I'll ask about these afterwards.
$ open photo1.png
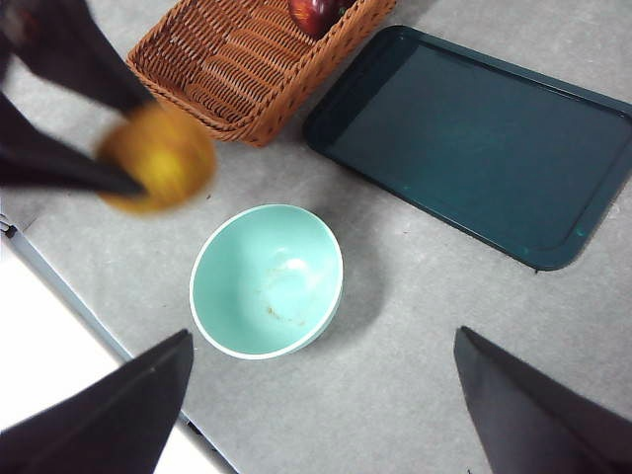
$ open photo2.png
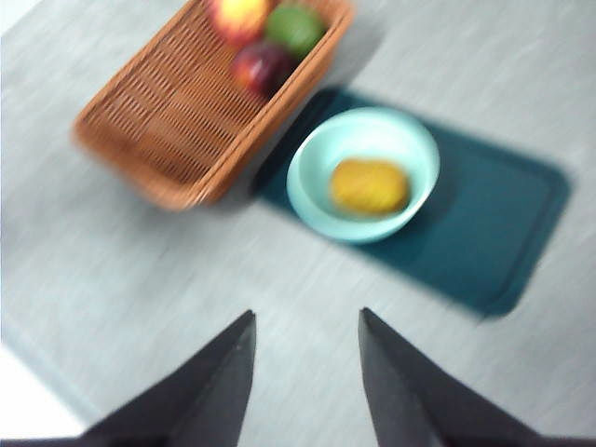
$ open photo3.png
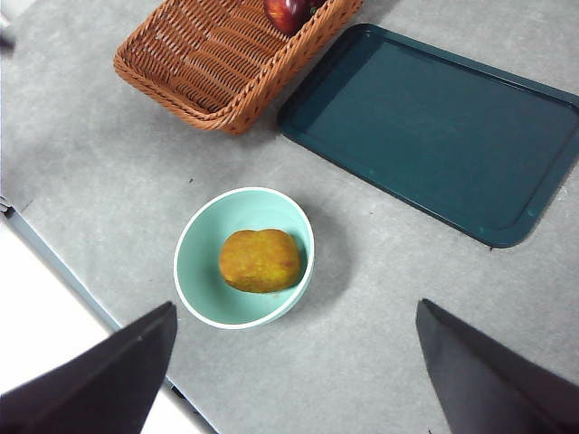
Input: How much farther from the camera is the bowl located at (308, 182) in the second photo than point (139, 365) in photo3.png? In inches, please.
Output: 11.2in.
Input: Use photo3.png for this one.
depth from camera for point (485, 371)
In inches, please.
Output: 3.3in.
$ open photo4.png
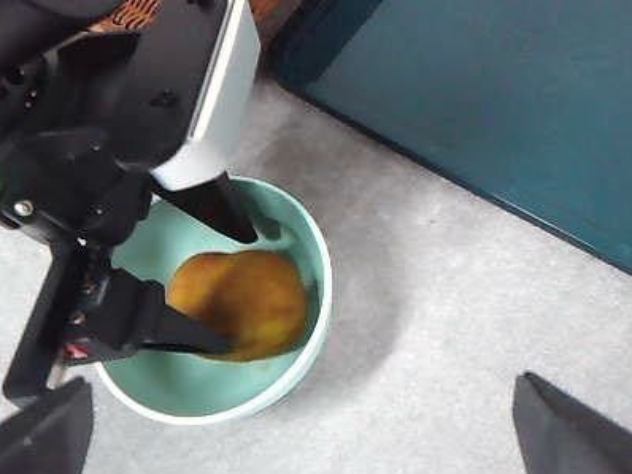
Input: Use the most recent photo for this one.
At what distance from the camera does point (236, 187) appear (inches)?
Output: 13.7in.
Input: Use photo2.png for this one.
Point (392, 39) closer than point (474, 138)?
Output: No.
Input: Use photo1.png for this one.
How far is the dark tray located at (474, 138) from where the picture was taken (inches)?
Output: 15.4in.
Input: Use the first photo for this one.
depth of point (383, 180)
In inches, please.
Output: 15.6in.
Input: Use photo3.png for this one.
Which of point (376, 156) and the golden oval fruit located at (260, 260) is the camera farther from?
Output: Point (376, 156).
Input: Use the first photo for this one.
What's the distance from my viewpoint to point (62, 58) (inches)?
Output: 7.5in.
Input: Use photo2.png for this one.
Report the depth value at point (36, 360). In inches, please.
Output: 16.0in.
